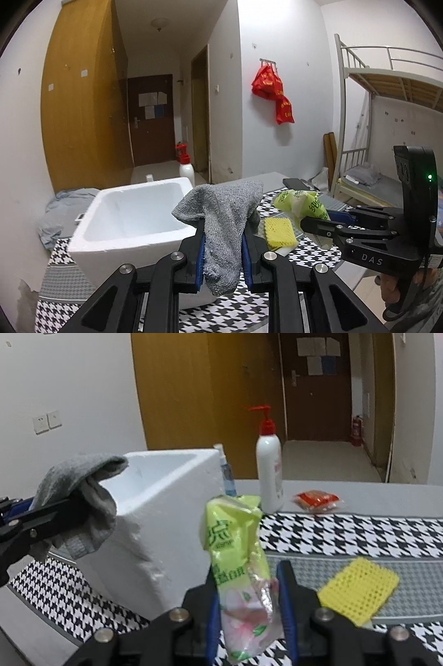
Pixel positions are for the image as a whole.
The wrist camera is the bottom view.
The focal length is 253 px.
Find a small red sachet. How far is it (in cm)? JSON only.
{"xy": [318, 499], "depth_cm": 46.8}
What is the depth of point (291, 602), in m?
0.089
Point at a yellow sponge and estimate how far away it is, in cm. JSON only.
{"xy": [360, 592], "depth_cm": 26.1}
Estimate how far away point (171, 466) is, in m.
0.346
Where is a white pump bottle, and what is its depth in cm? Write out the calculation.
Pixel: (270, 472)
Endpoints: (256, 460), (281, 457)
Size in the image = √((281 − 256)² + (460 − 457)²) = 25 px
Actual size ≈ 4.6 cm
Depth = focal length × actual size / size in the image = 253 × 4.6 / 25 = 46.6 cm
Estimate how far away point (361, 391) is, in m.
3.250
